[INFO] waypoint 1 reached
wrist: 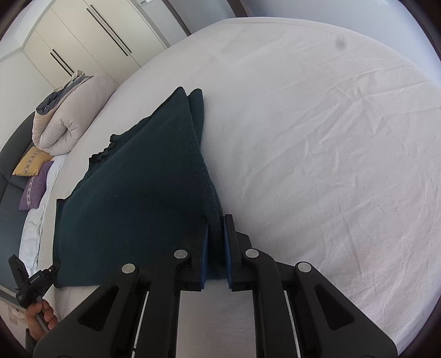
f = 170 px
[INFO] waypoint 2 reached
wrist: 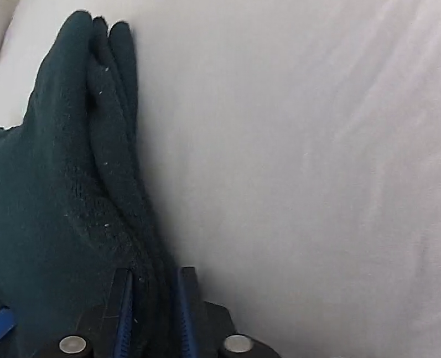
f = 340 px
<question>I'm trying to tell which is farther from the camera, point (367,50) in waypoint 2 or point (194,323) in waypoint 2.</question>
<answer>point (367,50) in waypoint 2</answer>
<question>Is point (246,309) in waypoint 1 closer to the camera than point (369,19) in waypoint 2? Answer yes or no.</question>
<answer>yes</answer>
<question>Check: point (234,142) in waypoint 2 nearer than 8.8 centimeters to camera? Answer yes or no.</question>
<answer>no</answer>
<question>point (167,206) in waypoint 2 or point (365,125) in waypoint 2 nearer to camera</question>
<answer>point (365,125) in waypoint 2</answer>
